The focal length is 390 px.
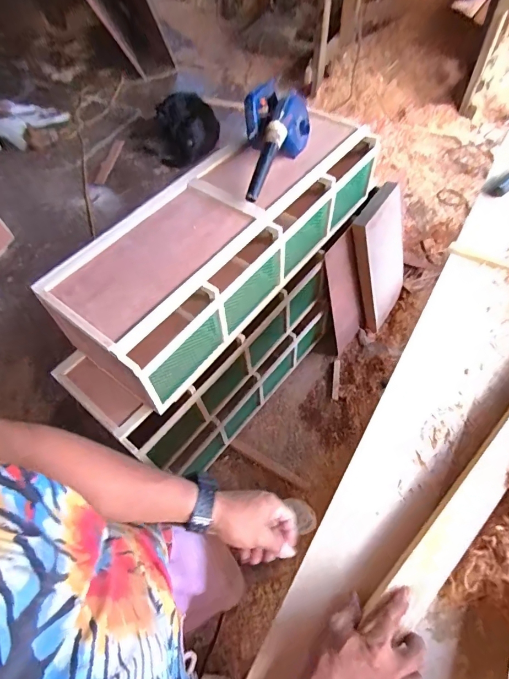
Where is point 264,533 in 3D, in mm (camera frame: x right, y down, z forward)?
(12, 249, 500)

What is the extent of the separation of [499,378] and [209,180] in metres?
0.896

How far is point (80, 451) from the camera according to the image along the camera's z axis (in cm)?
45.2

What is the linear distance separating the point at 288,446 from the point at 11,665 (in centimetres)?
138.2

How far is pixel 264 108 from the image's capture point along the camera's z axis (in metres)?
1.169

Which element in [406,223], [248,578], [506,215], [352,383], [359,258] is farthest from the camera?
[406,223]

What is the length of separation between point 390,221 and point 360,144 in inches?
14.70

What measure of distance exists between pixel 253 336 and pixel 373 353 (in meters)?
0.747

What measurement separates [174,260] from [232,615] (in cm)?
111.9

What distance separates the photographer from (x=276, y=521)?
22.18 inches

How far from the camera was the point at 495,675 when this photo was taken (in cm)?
48.7

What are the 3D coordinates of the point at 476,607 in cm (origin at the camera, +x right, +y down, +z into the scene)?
(30.1, 36.2, 52.9)

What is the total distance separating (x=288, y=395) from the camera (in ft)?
5.562

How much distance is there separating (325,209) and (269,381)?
689mm

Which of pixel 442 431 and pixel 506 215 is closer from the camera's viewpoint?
pixel 442 431

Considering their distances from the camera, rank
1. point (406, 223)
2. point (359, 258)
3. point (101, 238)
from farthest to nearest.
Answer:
point (406, 223)
point (359, 258)
point (101, 238)

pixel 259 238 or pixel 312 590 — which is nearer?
pixel 312 590

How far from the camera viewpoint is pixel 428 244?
7.186ft

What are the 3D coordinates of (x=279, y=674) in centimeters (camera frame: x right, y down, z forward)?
(3.0, 39.7, 46.2)

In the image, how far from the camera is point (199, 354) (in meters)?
1.033

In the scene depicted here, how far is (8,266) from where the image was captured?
7.566 feet

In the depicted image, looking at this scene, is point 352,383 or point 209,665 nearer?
point 209,665

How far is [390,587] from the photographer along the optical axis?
0.516 metres
